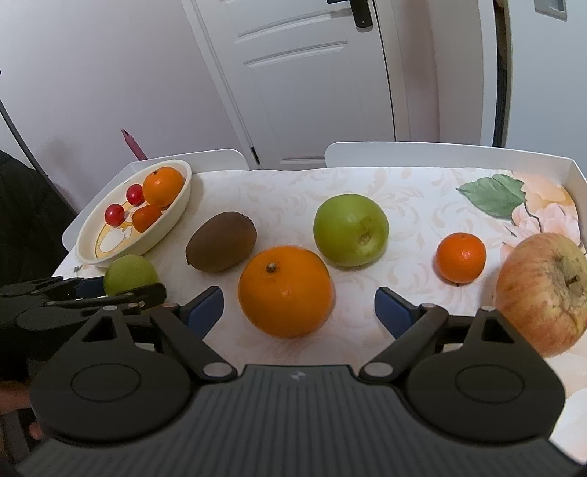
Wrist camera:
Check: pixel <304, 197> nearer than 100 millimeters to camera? no
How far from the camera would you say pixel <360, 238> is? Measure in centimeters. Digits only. 17.4
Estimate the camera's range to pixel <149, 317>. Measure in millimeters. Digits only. 81
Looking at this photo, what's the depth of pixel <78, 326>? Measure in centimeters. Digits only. 10.6
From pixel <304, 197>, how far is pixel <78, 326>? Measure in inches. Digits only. 8.9
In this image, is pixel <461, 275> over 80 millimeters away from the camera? yes
